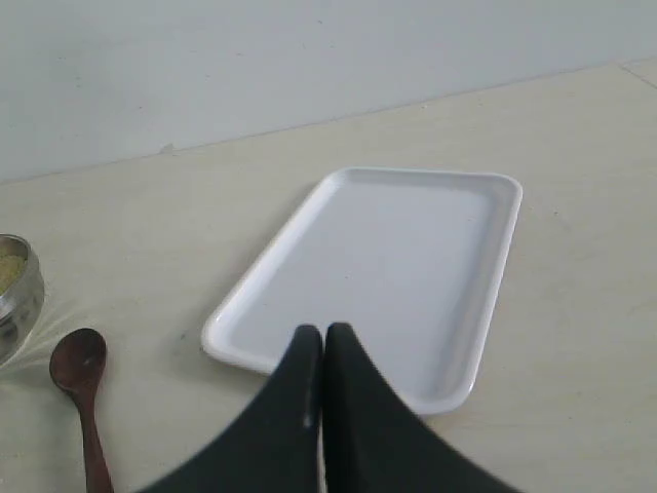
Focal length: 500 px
Along the line the hand is pointing, how far ahead of the fingertips does the tray near <379, 262> lie?
[A] 173mm [B] 279mm
[B]
Horizontal and vertical move so the jaws point at the spoon near <83, 390>?
[A] right: 168mm / up: 163mm [B] right: 168mm / down: 163mm [C] left: 168mm / down: 163mm [D] left: 168mm / up: 163mm
[C]
Sideways, where's the tray near <379, 262> compared to the fingertips?
[A] left: 47mm [B] right: 47mm
[B]
How far to go forward till I'm level with the spoon near <83, 390>?
[A] 197mm [B] 290mm
[A]
